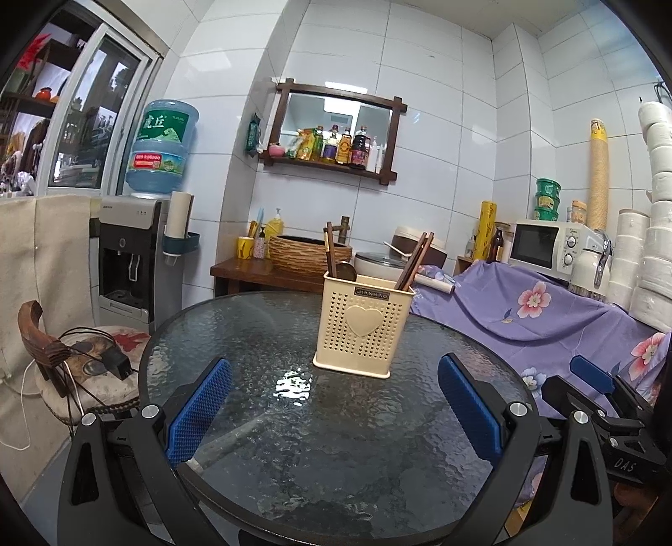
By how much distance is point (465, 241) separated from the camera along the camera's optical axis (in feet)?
4.837

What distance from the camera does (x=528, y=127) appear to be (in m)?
0.978

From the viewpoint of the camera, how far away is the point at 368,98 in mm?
1210

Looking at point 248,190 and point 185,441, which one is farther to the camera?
point 248,190

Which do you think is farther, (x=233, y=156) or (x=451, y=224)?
(x=451, y=224)

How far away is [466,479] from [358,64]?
187.8 centimetres

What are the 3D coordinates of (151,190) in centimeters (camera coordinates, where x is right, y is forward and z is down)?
(-71.4, 76.4, -35.9)

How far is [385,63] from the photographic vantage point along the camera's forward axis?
1.188 m

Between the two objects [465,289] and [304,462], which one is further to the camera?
[465,289]

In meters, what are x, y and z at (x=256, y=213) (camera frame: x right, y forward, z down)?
(-0.446, 1.380, -0.389)

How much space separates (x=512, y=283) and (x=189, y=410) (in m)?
1.210

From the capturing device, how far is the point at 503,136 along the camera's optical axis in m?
1.236

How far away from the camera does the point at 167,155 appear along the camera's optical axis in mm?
733

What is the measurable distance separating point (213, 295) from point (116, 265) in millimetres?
468

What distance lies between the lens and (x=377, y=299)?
1.255 ft

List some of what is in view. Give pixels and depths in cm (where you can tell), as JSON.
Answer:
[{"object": "water dispenser", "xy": [129, 256]}, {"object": "cream perforated utensil holder", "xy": [362, 328], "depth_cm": 39.5}, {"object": "cushioned chair", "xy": [84, 370]}, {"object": "round glass table", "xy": [293, 440]}]

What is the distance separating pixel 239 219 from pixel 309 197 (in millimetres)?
409

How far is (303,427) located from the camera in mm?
273
